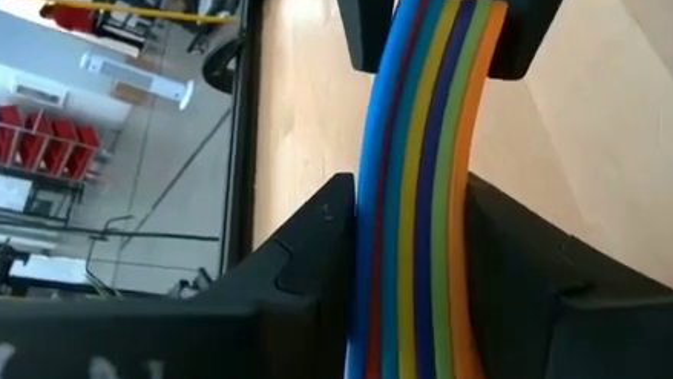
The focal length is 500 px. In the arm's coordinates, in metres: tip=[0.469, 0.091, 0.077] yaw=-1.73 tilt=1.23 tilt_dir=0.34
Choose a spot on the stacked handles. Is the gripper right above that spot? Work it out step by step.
Stacked handles: at (420, 168)
Where the gripper would land: (616, 276)
Error right in the image ≈ 0.018 m (measured in the arm's xy plane; from this camera angle, the point appears left of the landing spot)
Error up in the image ≈ -0.003 m
Image right, in the arm's axes = (cos(yaw), sin(yaw)) = (cos(-1.73), sin(-1.73)) = (-0.159, -0.987)
Image up, in the arm's axes = (-sin(yaw), cos(yaw)) = (0.987, -0.159)
Move = error right × image right + error up × image up = 0.018 × (-0.159, -0.987) + (-0.003) × (0.987, -0.159) = (-0.006, -0.017) m
New position = tip + move = (0.469, 0.091) + (-0.006, -0.017) = (0.463, 0.074) m
Length of the move = √((-0.006)² + (-0.017)²) = 0.018 m
Lined up (within 0.02 m)? 0.018 < 0.02, so yes
